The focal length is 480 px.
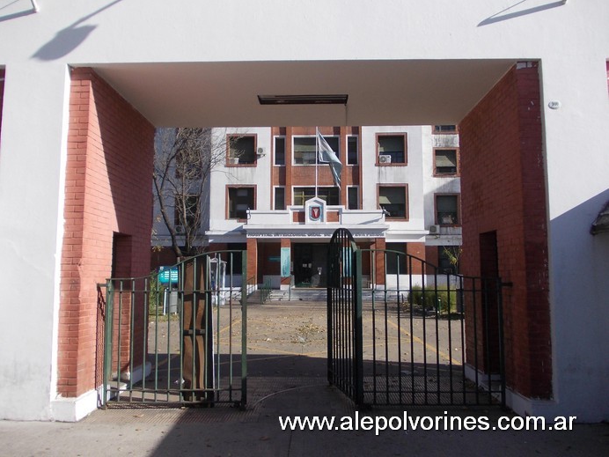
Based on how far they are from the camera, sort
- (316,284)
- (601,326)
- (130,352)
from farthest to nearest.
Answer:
(316,284), (130,352), (601,326)

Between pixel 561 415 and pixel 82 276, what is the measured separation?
5.72m

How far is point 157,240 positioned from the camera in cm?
3023

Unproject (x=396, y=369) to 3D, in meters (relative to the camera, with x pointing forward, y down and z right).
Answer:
(8.78, 2.57, 1.68)

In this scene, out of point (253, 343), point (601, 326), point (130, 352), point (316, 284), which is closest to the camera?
point (601, 326)

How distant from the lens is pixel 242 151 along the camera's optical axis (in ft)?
98.0

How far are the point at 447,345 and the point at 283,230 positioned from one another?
55.2 feet

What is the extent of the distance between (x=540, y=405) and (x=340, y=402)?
242 centimetres

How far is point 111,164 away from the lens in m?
6.57

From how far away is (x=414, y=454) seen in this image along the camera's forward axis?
4753mm

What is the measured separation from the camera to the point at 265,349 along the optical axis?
36.3 ft

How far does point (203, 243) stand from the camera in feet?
98.4

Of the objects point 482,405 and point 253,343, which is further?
point 253,343

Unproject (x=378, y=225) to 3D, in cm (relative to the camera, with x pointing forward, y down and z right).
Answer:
(2746, -15, 424)

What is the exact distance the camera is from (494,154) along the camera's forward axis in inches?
259

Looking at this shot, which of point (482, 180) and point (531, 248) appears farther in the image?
point (482, 180)

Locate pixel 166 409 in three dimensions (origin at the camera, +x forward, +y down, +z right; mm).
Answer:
(6157, 2307, -1762)

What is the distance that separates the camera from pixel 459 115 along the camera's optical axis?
777cm

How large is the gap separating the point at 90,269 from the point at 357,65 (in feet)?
13.6

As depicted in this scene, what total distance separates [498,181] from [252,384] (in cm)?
470

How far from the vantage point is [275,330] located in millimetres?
14268

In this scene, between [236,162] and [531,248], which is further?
[236,162]

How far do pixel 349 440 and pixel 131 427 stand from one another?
2464 millimetres
